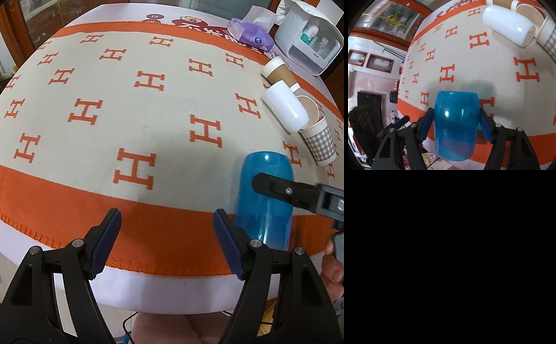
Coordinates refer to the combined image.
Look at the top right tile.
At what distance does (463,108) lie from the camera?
0.295ft

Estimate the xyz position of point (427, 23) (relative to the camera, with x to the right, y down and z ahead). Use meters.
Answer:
(-0.198, -0.468, 0.395)

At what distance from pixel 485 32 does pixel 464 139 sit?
0.215m

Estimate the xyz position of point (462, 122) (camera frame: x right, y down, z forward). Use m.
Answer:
(0.009, 0.039, 0.089)

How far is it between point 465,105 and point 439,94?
38mm

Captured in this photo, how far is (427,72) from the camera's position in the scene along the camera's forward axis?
249 mm

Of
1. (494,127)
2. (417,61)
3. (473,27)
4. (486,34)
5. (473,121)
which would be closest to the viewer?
(494,127)

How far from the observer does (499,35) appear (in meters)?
0.124

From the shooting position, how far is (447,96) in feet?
0.322

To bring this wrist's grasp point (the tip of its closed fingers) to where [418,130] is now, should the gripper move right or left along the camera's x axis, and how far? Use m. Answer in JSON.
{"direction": "left", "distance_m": 0.040}

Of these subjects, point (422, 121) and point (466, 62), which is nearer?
point (422, 121)

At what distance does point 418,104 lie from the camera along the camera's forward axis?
0.258 metres

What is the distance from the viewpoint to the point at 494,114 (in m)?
0.119

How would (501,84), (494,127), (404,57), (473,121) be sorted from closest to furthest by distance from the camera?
(494,127), (473,121), (501,84), (404,57)

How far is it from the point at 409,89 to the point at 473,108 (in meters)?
0.330

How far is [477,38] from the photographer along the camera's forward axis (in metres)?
0.157

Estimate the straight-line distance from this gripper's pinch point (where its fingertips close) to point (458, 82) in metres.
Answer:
0.067

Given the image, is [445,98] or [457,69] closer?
[445,98]

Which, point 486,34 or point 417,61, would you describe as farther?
point 417,61

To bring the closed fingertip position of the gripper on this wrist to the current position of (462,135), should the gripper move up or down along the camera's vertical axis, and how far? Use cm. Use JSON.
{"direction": "down", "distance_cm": 2.0}

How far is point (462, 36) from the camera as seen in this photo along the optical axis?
18.5 cm

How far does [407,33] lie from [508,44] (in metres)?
1.440

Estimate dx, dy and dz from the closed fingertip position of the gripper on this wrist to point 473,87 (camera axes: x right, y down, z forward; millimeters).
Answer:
(34, -42, 20)

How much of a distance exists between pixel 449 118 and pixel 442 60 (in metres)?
0.173

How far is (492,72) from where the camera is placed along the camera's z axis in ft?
0.429

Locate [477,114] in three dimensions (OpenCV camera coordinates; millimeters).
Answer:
(29, 32, 100)

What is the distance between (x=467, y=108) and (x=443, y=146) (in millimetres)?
65
